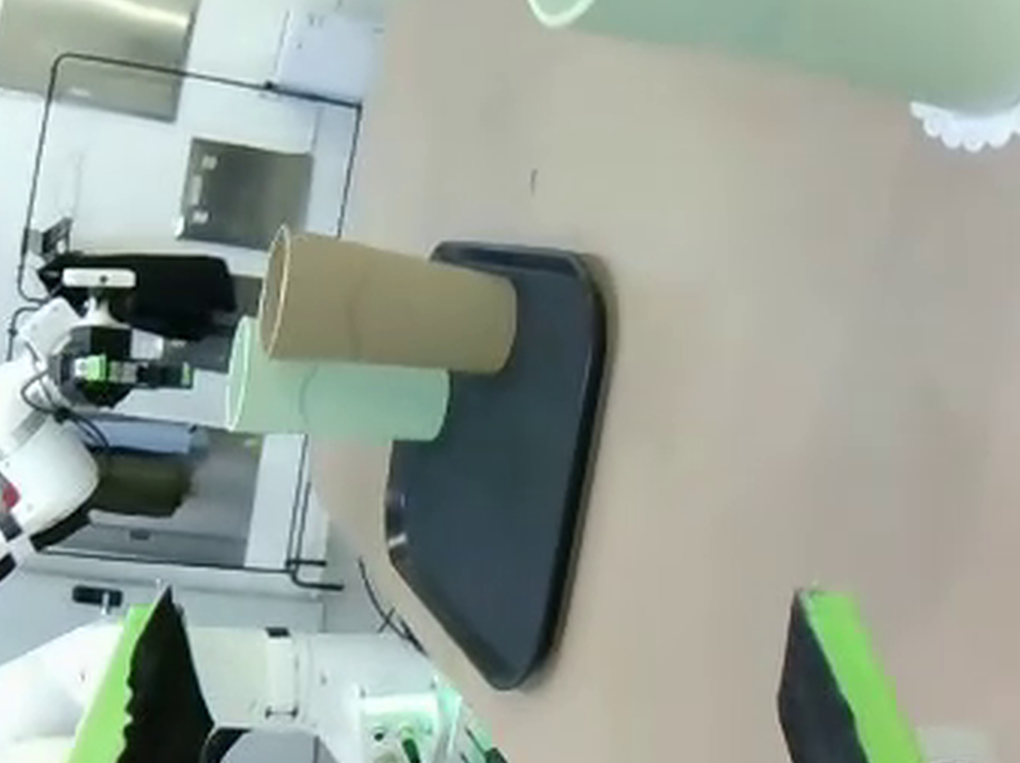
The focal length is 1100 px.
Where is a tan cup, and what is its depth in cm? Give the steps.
Location: (336, 303)
Edges: (384, 363), (392, 254)
Apparent span = sqrt((392 - 384)^2 + (363 - 254)^2) = 109 px
Physical span ≈ 6.8 cm
Depth = focal length * physical span / apparent span = 1100 * 6.8 / 109 = 68.6 cm
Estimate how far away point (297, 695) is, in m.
1.08
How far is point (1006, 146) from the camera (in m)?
0.33
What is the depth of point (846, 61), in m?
0.31
